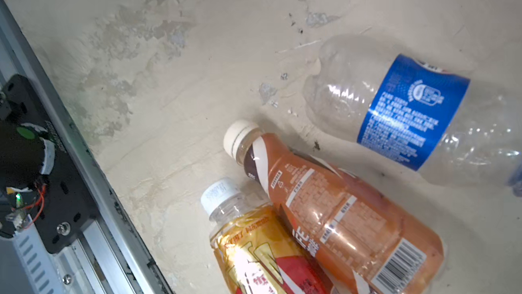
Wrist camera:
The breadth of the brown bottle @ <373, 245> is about 5.2 cm.
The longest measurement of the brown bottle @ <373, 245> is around 15.8 cm.
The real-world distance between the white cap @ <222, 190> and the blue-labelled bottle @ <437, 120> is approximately 14.0 cm.
